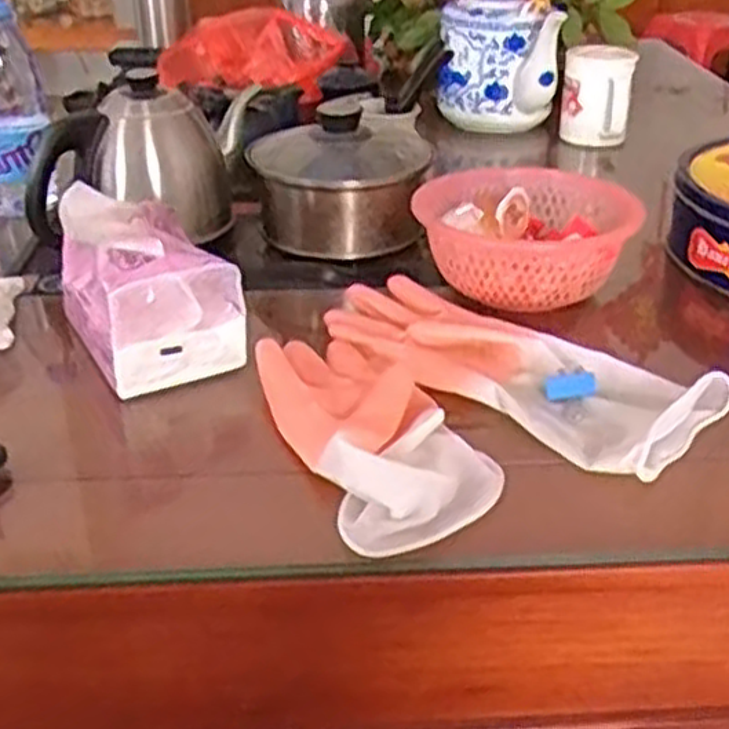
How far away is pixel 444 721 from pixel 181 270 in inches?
13.07

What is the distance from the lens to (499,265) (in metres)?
0.696

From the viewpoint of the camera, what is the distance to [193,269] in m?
0.626

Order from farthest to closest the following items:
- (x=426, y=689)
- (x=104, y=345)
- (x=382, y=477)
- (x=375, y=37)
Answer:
(x=375, y=37) → (x=104, y=345) → (x=426, y=689) → (x=382, y=477)

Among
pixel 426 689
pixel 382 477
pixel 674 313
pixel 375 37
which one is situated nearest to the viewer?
pixel 382 477

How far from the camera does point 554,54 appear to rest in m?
1.102

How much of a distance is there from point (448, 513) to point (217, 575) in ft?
0.427

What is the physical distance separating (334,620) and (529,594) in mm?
109

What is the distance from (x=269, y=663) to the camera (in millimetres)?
546

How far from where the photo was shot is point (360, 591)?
0.503m

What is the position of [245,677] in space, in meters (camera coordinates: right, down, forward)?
(-0.069, 0.183, 0.553)

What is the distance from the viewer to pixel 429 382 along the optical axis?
25.09 inches

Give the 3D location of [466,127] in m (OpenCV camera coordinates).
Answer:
(0.131, -0.303, 1.196)

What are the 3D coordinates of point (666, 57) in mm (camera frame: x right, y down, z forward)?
(670, -682, 2060)

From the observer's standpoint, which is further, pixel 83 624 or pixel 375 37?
pixel 375 37

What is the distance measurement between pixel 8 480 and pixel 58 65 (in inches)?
91.15

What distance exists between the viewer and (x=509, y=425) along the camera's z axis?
621 mm

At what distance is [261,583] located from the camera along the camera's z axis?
0.496 m

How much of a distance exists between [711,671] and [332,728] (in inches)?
9.17

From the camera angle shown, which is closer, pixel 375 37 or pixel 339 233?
pixel 339 233

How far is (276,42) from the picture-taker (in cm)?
129.2

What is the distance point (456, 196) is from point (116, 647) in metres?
0.468

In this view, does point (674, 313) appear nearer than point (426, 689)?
No
